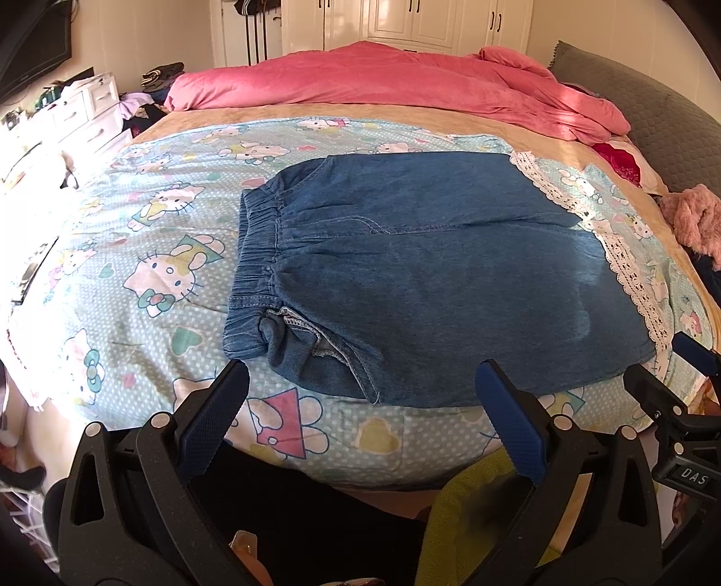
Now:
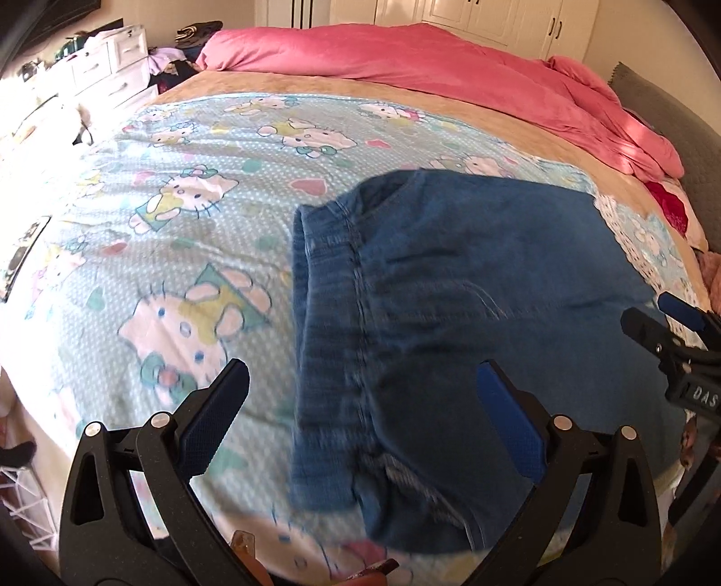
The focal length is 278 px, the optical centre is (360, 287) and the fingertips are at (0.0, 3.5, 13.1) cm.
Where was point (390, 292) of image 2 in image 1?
[296, 226]
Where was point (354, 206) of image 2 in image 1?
[278, 185]
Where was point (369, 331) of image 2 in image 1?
[280, 246]
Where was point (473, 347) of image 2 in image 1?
[358, 252]
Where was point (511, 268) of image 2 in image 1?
[399, 207]
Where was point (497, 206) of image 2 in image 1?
[397, 173]
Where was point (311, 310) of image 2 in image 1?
[246, 242]
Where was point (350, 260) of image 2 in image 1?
[274, 215]
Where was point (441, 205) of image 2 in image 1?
[344, 177]
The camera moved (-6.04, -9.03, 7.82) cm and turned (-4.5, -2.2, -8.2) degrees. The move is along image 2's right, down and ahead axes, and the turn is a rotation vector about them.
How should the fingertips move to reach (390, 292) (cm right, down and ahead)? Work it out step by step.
Same point in image 1: (296, 226)
Lens distortion: small
Without the rotation = (296, 226) rotated by (4.5, 2.2, 8.2) degrees = (317, 195)
Parallax in y = 195 − 292 = -97 px
Pixels from centre = 195 − 287 = -92 px
Depth = (focal length × move down − pixels from centre × move ahead) / parallax = (278 × (-9.03) − (-92) × 7.82) / (-97) = (-2510.34 − (-719.44)) / (-97) = -1790.9 / (-97) = 18.5 cm
Right of the camera = (x − centre x) × depth / focal length = (390 − 360) × 18.5 / 278 = 2.0 cm
Down from the camera = (y − centre y) × depth / focal length = (292 − 287) × 18.5 / 278 = 0.3 cm
Offset = (right, down, depth) − fingertips = (2.0, 0.3, 18.5) − (0.0, 3.5, 13.1) = (2.0, -3.2, 5.4) cm
Between the fingers? no
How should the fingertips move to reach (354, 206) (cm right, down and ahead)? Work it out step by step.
Same point in image 1: (278, 185)
Lens distortion: too large to triangulate
Depth by eye ≈ 21.5 cm
Right of the camera = (x − centre x) × depth / focal length = (354 − 360) × 21.5 / 278 = -0.5 cm
Down from the camera = (y − centre y) × depth / focal length = (206 − 287) × 21.5 / 278 = -6.3 cm
Offset = (right, down, depth) − fingertips = (-0.5, -6.3, 21.5) − (0.0, 3.5, 13.1) = (-0.5, -9.8, 8.4) cm
Between the fingers? no
